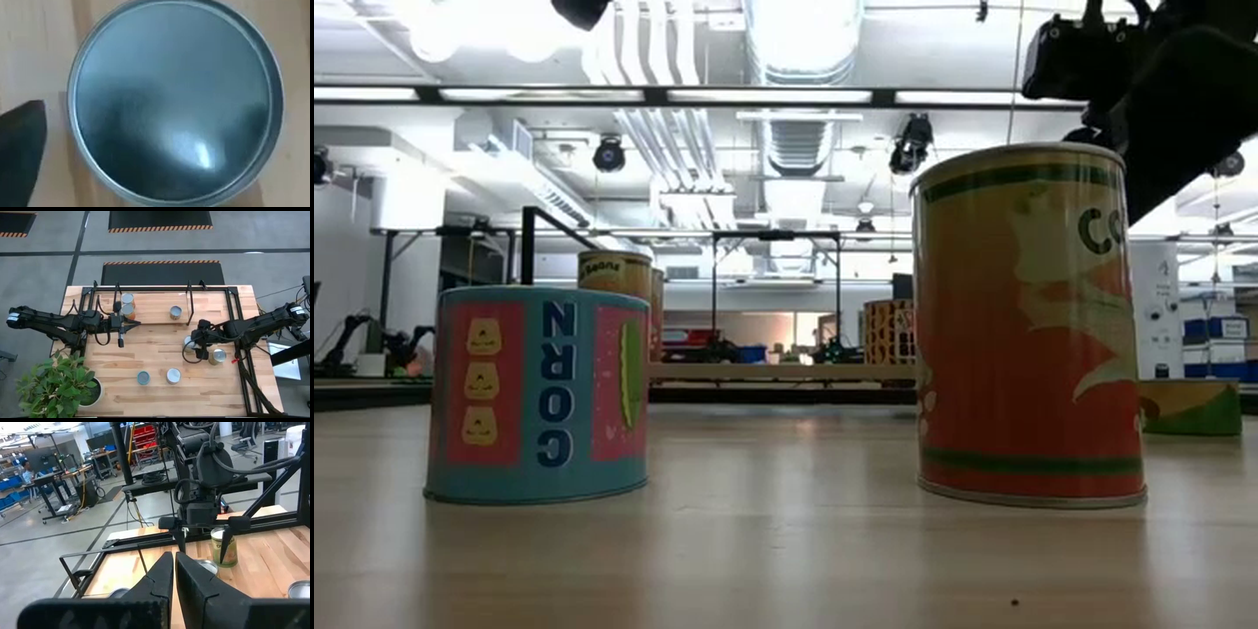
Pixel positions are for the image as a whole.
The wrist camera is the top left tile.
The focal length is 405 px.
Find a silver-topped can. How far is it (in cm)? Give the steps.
Position in the image: (174, 96)
Edges: (68, 101), (283, 101)
Span in pixels = 283 - 68 = 215 px
Physical span ≈ 7.1 cm
Distance = focal length * physical span / span in pixels = 405 * 7.1 / 215 = 13.4 cm
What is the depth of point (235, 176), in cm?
13.0
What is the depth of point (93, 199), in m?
0.213
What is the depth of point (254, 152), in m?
0.132
